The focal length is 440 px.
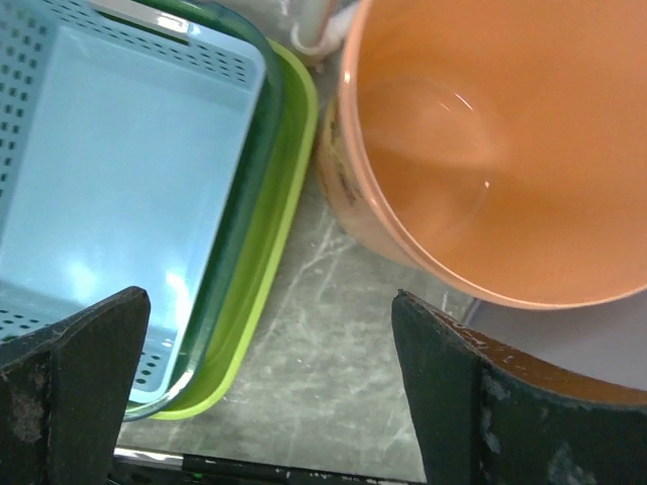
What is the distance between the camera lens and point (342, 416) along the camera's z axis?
480 mm

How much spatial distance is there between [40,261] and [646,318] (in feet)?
2.176

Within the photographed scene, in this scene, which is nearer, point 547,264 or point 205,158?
point 547,264

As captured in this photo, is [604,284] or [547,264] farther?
[547,264]

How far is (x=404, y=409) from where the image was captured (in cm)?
49.1

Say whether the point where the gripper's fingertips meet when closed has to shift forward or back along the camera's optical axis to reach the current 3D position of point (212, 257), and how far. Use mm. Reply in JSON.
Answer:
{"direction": "forward", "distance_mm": 214}

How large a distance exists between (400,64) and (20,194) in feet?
1.286

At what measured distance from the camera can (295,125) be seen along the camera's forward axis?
394mm

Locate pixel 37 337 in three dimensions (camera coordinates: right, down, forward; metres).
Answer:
(-0.064, 0.021, 0.092)

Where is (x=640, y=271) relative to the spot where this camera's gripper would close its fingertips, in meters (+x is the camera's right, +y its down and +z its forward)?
(0.199, -0.002, 0.115)

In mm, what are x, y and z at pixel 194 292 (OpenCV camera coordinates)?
(-102, 40, 337)

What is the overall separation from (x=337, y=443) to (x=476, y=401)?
439 millimetres

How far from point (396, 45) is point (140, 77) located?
0.240 meters

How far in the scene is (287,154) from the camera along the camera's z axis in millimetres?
398

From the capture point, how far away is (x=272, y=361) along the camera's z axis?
1.533 feet

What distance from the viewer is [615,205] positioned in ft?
1.088

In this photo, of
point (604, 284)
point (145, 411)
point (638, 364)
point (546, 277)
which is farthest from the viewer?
point (638, 364)

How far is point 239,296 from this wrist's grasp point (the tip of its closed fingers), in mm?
293

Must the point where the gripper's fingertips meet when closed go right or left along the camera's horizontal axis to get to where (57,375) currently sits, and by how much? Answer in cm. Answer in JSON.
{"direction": "left", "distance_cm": 3.7}

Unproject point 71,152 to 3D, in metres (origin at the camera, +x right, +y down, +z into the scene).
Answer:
(-0.238, -0.085, 0.391)

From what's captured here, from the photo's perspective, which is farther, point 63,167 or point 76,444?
point 63,167

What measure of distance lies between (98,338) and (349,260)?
38.2 centimetres

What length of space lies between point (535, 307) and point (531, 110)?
250 mm

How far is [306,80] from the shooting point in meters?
0.387

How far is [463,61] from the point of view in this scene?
1.411 feet

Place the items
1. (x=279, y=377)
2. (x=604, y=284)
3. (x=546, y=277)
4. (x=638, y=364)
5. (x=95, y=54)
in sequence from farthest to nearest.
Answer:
(x=638, y=364)
(x=279, y=377)
(x=95, y=54)
(x=546, y=277)
(x=604, y=284)

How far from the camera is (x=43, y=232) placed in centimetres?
39.5
